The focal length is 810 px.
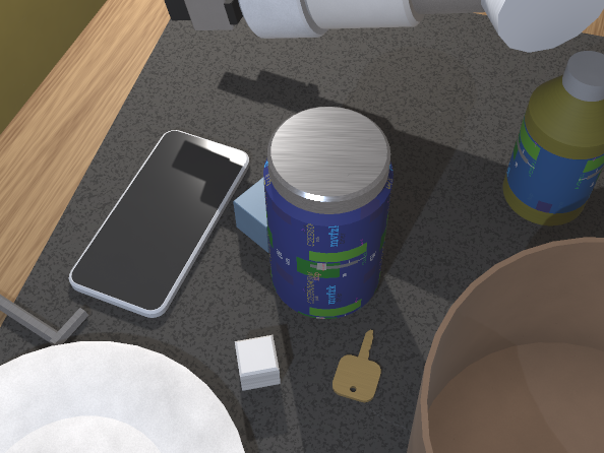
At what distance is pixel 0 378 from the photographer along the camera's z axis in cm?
48.2

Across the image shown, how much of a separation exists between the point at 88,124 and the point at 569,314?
1.225 ft

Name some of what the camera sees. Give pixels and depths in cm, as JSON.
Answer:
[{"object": "phone", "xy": [160, 223], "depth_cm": 55.2}, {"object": "jar", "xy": [326, 209], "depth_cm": 41.9}, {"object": "hex key", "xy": [31, 319], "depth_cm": 51.3}, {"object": "bottle", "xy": [564, 141], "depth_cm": 48.9}]

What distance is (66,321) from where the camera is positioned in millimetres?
520

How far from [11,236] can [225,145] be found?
160 millimetres

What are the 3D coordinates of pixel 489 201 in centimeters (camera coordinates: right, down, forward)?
(13.4, -1.8, 57.1)

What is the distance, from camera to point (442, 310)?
1.712 feet

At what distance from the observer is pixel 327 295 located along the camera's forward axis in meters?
0.487

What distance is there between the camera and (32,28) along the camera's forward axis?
96.6 centimetres

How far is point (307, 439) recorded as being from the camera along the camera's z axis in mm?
475

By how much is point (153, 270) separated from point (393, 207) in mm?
171

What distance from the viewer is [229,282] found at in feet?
1.756

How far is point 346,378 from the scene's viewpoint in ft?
1.617

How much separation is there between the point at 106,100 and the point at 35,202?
10.5 cm

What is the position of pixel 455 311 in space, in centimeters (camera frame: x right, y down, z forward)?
(7.5, 4.1, 39.2)
